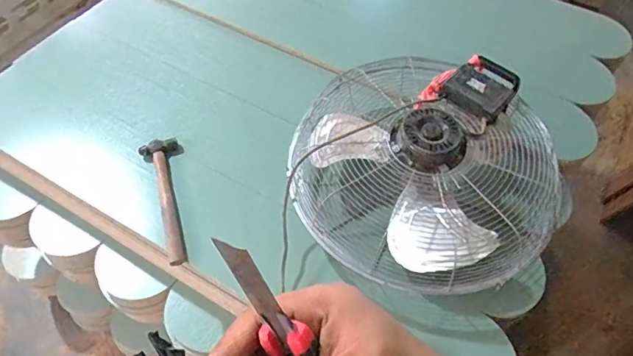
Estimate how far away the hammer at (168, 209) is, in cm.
92.8
